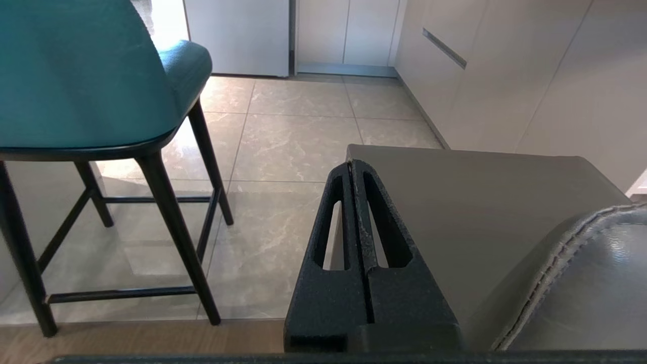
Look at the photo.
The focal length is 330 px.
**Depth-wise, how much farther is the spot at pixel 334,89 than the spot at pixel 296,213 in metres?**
By about 0.96 metres.

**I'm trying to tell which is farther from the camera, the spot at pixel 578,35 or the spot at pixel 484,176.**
The spot at pixel 578,35 is farther.

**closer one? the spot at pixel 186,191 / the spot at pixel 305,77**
I'd say the spot at pixel 186,191.

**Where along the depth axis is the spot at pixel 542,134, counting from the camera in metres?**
Approximately 0.95 metres.

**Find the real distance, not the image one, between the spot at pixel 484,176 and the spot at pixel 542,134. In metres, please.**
approx 0.61 metres

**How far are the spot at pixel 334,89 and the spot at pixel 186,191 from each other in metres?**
Around 1.29 metres.

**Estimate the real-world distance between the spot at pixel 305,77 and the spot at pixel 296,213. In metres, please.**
roughly 1.38 metres

